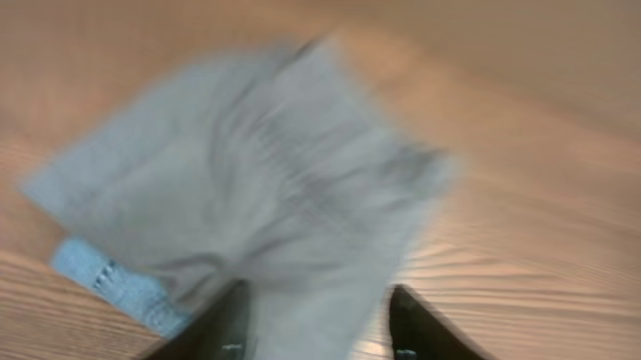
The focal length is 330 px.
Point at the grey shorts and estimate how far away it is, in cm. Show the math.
Position in the image: (270, 190)
Opposite edges: (139, 99), (395, 273)
Size in the image = √((395 - 139)² + (273 - 99)²) = 310 px
True size ≈ 25.1 cm
Depth = focal length × true size / size in the image = 330 × 25.1 / 310 = 26.7 cm
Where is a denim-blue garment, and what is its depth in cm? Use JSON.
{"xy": [114, 285], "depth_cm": 25.6}
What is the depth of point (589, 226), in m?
0.436
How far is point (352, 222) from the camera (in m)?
0.270
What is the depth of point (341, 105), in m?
0.294
